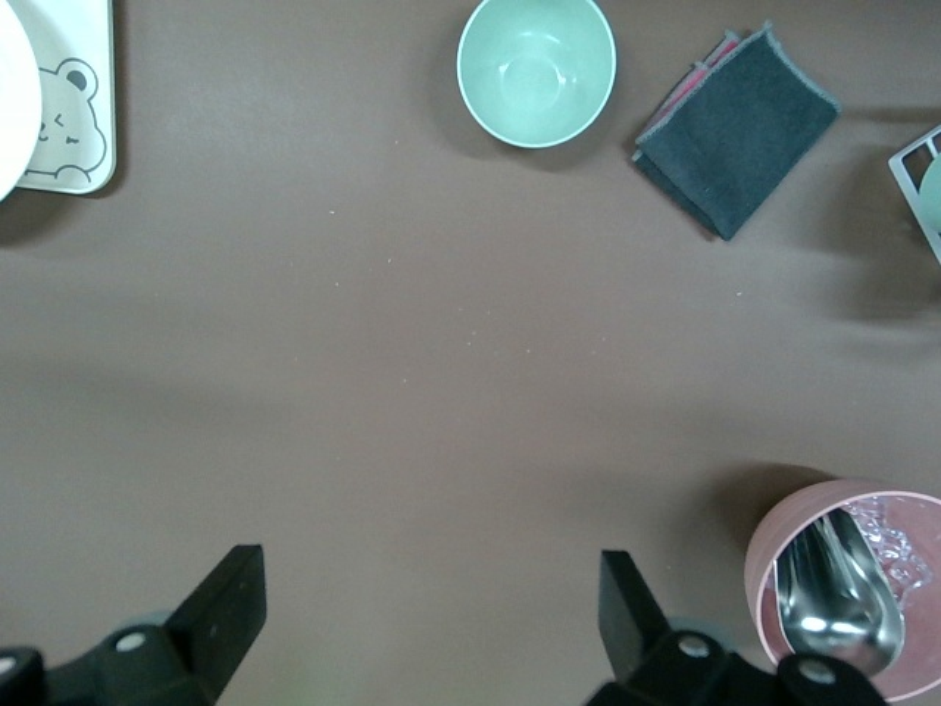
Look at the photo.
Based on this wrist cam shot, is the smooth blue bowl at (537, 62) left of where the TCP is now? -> No.
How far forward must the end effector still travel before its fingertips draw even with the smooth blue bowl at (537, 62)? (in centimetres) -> It's 33.4 centimetres.
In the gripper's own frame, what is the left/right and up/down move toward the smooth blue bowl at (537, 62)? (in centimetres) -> It's 6.6 centimetres right and 26.4 centimetres up in the gripper's frame.
